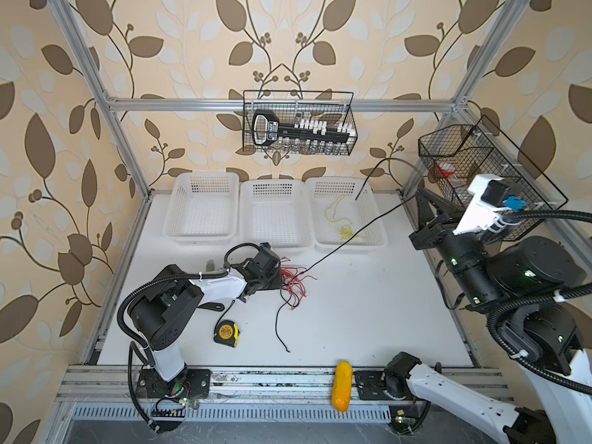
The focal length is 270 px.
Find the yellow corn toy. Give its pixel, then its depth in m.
(343, 377), 0.734 m
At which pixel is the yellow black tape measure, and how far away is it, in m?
(226, 333), 0.813 m
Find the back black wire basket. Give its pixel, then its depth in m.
(275, 122), 0.834 m
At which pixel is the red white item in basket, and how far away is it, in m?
(446, 170), 0.814 m
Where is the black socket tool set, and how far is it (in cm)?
(267, 129), 85.6 cm
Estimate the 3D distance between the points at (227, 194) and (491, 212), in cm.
94.8
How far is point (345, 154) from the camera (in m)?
0.90
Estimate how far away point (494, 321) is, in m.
0.36
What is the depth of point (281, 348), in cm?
81.3
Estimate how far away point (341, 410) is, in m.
0.70
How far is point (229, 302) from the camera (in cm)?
90.4
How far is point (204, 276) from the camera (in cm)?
55.9
